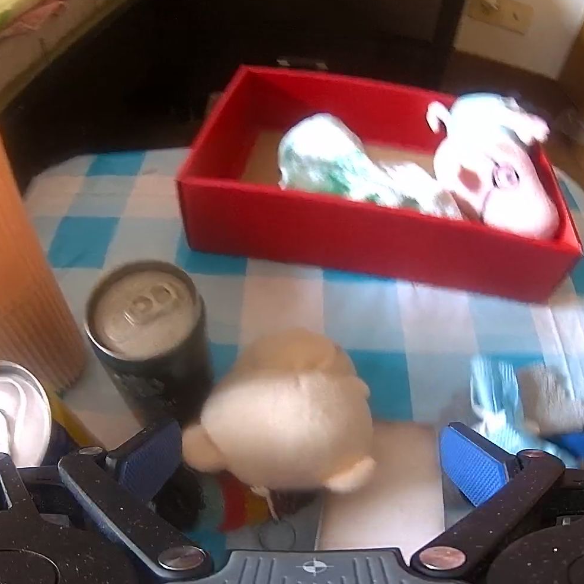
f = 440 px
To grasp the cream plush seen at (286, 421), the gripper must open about 8.1 centimetres.
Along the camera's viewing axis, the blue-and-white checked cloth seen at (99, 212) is 33.8 centimetres out.
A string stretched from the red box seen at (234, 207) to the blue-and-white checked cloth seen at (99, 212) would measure 14.1 centimetres.
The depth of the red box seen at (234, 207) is 28.4 centimetres.
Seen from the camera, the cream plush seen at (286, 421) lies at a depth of 19.2 centimetres.
